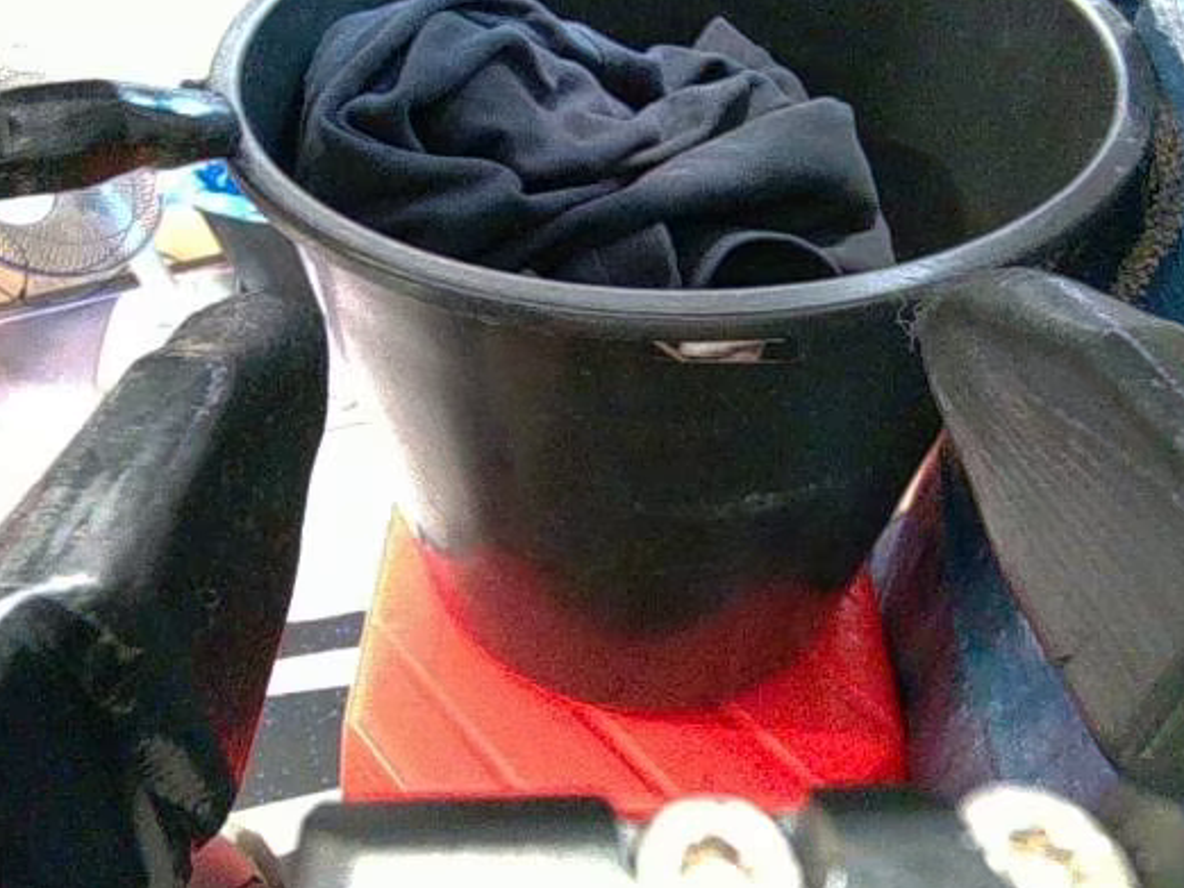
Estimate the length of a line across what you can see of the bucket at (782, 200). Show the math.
Physical span ~ 26.3 cm
Endpoints: (375, 398), (1130, 32)
Span in pixels = sqrt((1130 - 375)**2 + (398 - 32)**2) = 839 px
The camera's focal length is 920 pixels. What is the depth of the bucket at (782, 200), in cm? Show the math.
Distance from the camera = focal length * physical span / span in pixels = 920 * 26.3 / 839 = 28.8 cm
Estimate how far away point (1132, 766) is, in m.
0.071
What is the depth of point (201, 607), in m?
0.064
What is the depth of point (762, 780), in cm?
40.5
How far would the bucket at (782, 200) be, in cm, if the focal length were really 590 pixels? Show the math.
Distance from the camera = focal length * physical span / span in pixels = 590 * 26.3 / 839 = 18.5 cm
